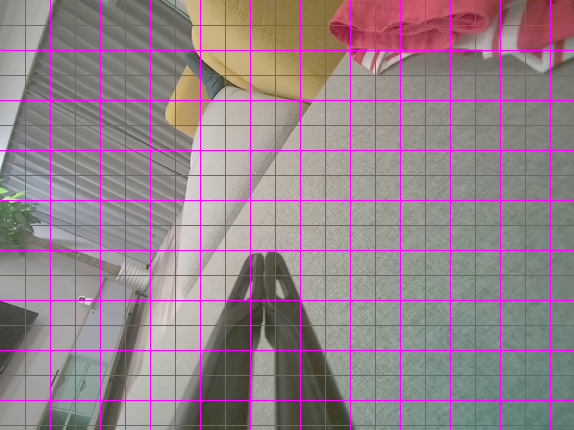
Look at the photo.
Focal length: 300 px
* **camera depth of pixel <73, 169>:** 3.43 m
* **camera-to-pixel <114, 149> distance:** 3.49 m
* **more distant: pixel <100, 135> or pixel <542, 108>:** pixel <100, 135>
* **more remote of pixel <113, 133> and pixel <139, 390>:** pixel <113, 133>
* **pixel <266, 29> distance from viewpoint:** 0.49 m
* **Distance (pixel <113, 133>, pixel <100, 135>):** 0.15 m
